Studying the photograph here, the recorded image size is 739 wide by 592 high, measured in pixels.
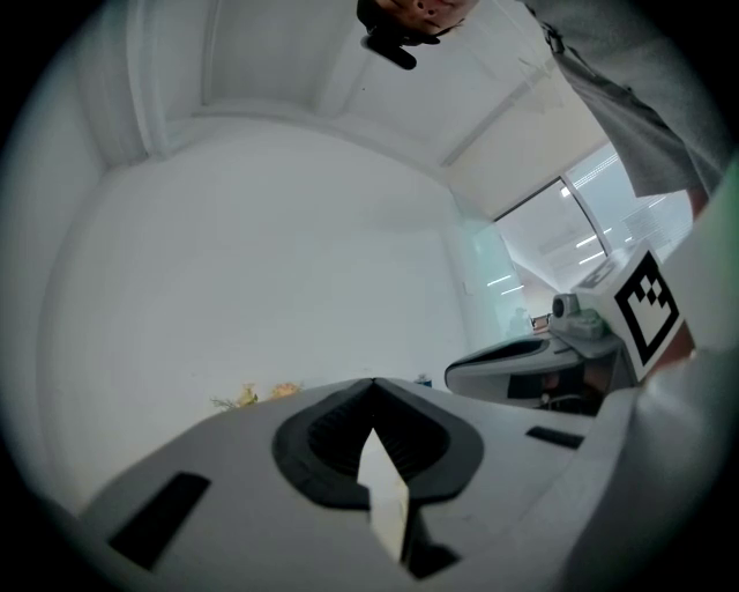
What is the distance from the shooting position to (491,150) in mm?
1382

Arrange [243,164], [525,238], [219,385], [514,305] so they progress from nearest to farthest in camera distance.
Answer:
[219,385]
[243,164]
[514,305]
[525,238]

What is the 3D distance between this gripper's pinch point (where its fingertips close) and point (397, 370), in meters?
0.58

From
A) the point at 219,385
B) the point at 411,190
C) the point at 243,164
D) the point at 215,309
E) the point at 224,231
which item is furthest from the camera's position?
the point at 411,190

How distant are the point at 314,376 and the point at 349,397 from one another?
486mm

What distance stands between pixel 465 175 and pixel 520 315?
170.2cm

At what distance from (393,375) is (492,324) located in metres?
0.84

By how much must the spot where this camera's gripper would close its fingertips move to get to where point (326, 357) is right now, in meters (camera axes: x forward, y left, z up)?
(0.424, 0.150, -0.150)

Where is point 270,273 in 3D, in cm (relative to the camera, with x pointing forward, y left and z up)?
(54.1, 33.7, 7.3)

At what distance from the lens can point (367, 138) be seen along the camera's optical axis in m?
1.28

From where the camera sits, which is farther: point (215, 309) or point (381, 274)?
point (381, 274)

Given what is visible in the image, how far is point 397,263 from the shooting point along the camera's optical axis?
813 millimetres

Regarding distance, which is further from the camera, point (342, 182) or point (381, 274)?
point (342, 182)

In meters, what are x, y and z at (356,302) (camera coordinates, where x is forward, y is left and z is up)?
(0.649, 0.053, -0.028)

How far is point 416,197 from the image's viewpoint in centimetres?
112.8

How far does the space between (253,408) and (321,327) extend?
1.686 ft

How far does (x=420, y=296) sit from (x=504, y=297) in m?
0.96

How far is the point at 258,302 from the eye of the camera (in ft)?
1.62

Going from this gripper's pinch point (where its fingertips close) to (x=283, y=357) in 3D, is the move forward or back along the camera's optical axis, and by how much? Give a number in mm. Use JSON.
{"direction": "forward", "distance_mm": 367}

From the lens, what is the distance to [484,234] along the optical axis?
1466 mm

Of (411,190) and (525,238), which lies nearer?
(411,190)

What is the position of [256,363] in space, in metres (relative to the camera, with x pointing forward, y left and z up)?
(0.436, 0.330, -0.201)

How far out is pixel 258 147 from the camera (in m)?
0.69

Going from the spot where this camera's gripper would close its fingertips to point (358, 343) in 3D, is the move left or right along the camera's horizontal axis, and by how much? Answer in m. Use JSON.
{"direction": "left", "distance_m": 0.049}

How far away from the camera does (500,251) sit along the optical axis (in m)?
1.51

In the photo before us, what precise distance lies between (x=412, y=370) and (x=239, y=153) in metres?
1.35

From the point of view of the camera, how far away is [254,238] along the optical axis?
0.55 metres
